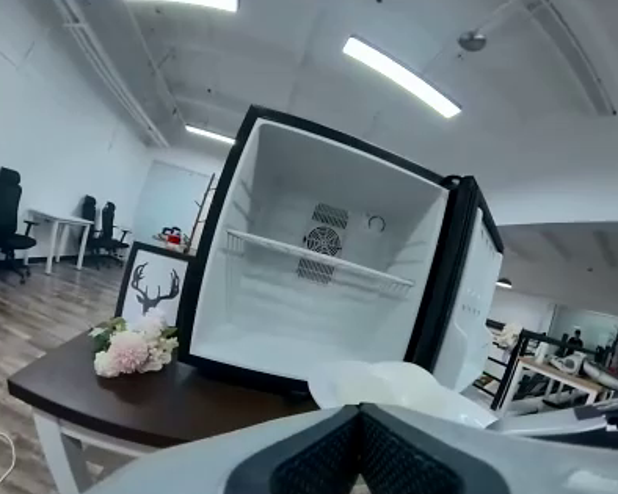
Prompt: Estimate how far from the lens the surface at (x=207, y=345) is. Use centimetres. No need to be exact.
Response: 40 centimetres

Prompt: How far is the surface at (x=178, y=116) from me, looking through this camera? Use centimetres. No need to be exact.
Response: 477 centimetres

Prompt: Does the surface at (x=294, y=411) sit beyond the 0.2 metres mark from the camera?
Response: Yes

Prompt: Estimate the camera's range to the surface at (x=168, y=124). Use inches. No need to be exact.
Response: 183 inches

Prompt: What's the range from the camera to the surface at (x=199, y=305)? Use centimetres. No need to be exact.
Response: 38 centimetres

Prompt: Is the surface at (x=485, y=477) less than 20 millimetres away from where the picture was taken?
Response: No

